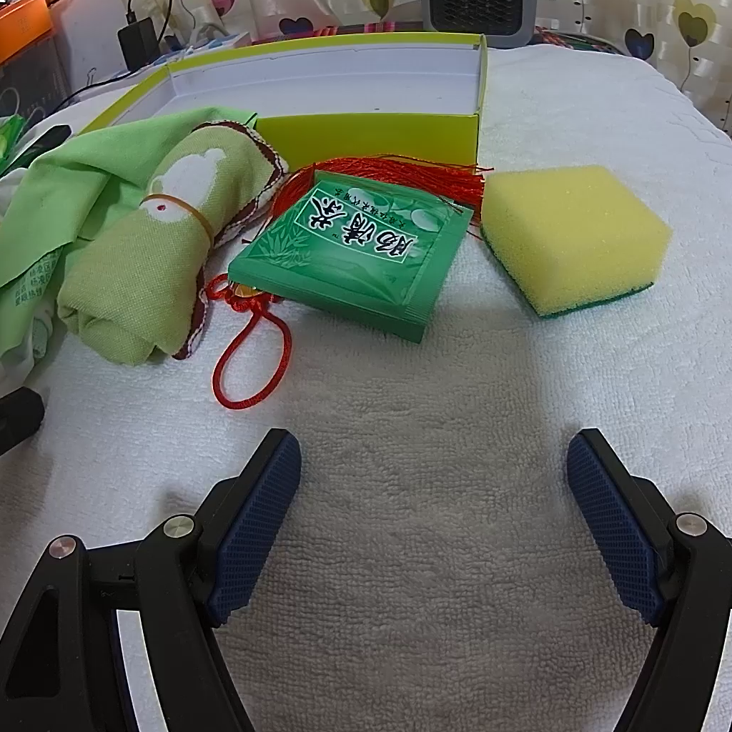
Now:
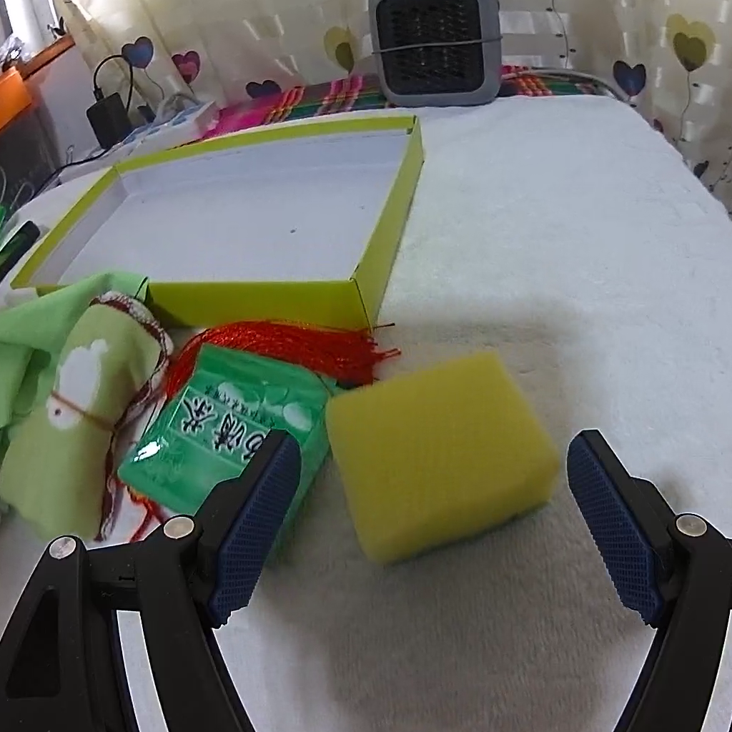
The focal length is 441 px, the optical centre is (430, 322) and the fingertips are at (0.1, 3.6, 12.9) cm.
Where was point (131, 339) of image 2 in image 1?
[247, 154]
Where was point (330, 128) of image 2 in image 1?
[396, 38]
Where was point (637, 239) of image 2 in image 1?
[671, 145]
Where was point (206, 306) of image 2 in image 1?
[308, 147]
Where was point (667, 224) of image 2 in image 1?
[692, 139]
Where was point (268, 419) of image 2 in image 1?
[397, 221]
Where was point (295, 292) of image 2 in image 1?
[414, 124]
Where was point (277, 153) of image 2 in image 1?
[342, 56]
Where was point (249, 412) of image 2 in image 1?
[379, 214]
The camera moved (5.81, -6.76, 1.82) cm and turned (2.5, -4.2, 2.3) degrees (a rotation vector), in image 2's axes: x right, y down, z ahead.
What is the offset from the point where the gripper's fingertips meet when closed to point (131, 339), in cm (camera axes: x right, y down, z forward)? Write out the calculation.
In image 1: (247, 154)
Lens distortion: too large to triangulate
Depth ~ 15.4 cm
Right of the camera ~ -12.5 cm
Down from the camera ~ 0.7 cm
From the fingertips = (right, down, depth) - fingertips = (-12.5, 0.7, 15.4) - (0.1, 3.6, 12.9) = (-12.6, -2.9, 2.5) cm
Between the fingers? no
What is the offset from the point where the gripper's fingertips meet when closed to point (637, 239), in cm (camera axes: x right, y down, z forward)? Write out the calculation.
In image 1: (671, 145)
Lens distortion: too large to triangulate
Depth ~ 21.5 cm
Right of the camera ~ 11.1 cm
Down from the camera ~ -4.5 cm
From the fingertips = (right, down, depth) - fingertips = (11.1, -4.5, 21.5) - (0.1, 3.6, 12.9) = (11.0, -8.1, 8.6) cm
Between the fingers? no
